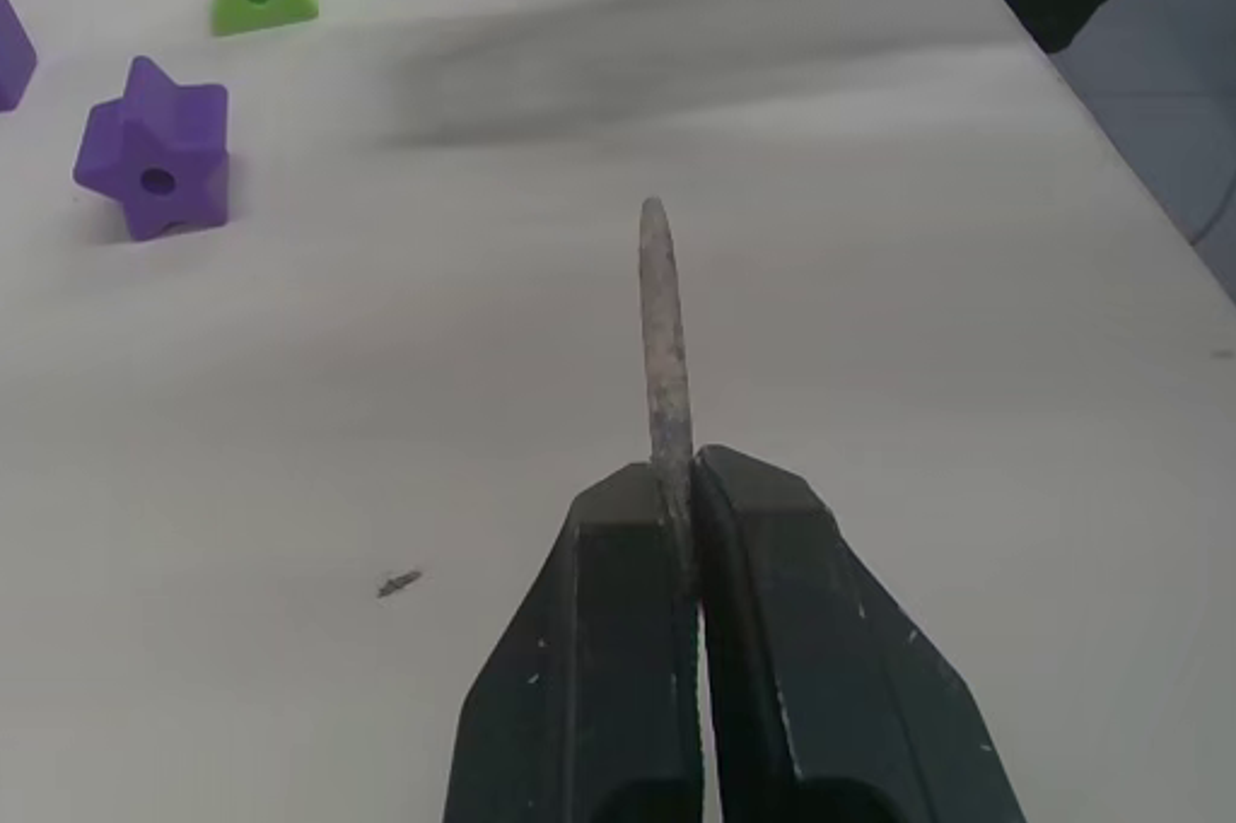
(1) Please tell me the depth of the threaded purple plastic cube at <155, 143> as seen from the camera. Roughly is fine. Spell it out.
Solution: twenty-one centimetres
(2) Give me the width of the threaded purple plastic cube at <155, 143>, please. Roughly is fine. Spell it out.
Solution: three centimetres
